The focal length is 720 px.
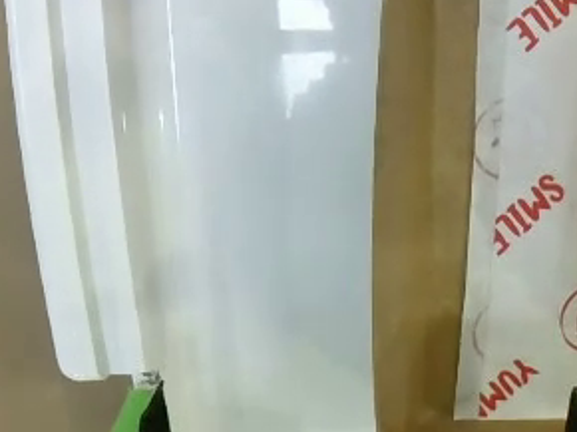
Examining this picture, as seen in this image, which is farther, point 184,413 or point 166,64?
point 184,413

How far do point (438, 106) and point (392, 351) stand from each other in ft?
0.17

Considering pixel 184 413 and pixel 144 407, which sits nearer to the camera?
pixel 144 407

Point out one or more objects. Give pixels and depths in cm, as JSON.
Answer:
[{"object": "carton", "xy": [410, 337], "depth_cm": 15.1}]

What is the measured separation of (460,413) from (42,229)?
10.5cm

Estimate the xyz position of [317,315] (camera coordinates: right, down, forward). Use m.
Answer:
(0.006, 0.022, 0.162)

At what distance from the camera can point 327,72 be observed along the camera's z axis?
0.14 meters

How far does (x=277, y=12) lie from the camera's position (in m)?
0.14

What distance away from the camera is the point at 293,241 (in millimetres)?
157

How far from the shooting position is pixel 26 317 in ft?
0.58

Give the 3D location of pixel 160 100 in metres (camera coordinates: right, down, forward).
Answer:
(-0.027, -0.024, 0.148)

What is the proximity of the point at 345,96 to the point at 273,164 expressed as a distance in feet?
0.07

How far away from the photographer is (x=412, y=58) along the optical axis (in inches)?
5.20

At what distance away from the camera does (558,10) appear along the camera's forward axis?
0.14 m

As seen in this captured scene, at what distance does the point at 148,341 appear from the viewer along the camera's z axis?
15.3 cm

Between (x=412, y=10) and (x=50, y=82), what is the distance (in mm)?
68

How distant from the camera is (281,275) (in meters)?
0.16
